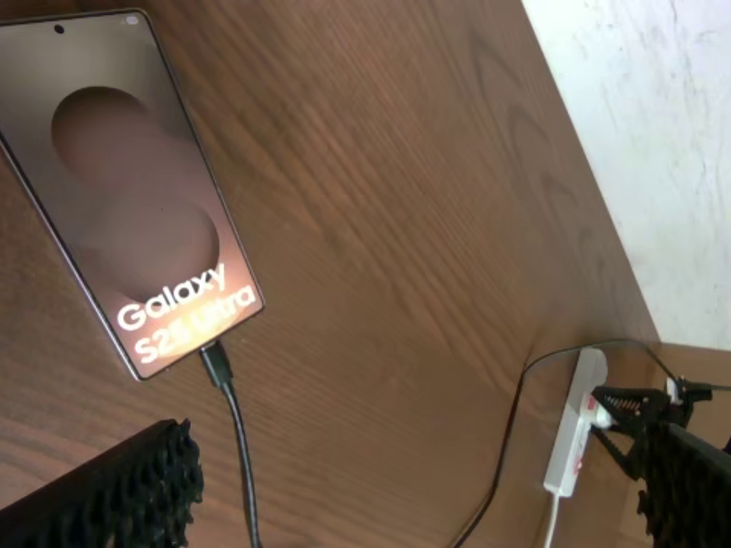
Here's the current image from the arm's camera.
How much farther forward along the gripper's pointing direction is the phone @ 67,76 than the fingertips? Close to 15.2 centimeters.
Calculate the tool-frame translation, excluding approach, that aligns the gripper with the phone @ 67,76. In the gripper's own frame, pointing the fingers straight at the phone @ 67,76 calls for a shift of 15.2 centimeters left and 5.6 centimeters up.
